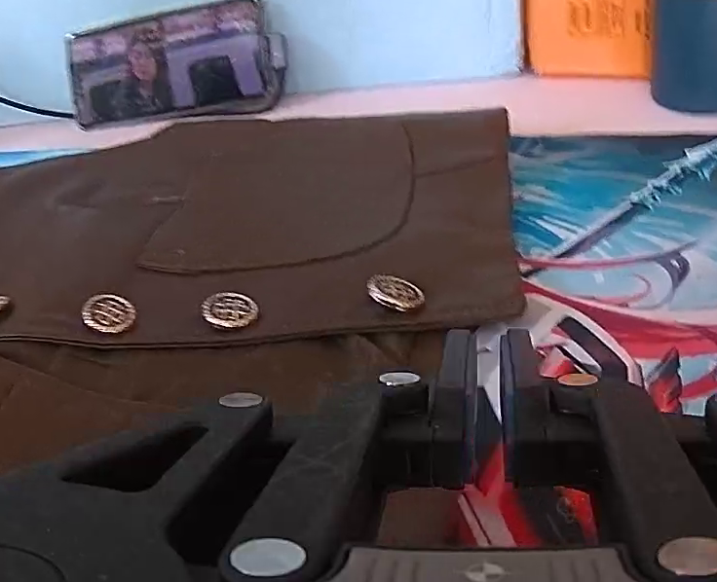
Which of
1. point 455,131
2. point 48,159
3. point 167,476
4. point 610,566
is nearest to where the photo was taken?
point 610,566

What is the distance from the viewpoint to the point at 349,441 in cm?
8.6

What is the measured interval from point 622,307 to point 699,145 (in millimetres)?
167

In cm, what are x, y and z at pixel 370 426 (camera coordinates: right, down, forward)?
(0.1, 1.7, 9.1)

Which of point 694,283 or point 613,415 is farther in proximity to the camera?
point 694,283

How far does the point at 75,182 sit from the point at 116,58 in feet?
0.524

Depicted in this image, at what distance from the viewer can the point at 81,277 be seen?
1.000 ft

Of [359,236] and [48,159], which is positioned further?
[48,159]

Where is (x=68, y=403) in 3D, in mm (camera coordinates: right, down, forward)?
(-101, 41, 238)

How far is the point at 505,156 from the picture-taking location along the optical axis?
13.68 inches

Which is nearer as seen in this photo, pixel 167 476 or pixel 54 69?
pixel 167 476

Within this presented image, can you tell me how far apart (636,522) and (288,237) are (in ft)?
0.861

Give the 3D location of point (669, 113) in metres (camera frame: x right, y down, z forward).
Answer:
(0.196, -0.110, 0.419)

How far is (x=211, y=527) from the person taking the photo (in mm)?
75

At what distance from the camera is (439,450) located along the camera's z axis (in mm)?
98

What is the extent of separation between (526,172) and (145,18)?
0.310 m

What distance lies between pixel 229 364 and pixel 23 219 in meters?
0.182

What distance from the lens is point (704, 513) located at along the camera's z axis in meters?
0.061

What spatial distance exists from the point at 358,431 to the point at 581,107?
403 millimetres

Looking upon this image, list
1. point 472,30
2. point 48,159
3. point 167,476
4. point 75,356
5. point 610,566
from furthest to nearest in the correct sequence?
point 472,30, point 48,159, point 75,356, point 167,476, point 610,566

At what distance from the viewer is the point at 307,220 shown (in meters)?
0.324

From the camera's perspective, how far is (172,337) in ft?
0.874

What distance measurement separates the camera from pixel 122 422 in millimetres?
230
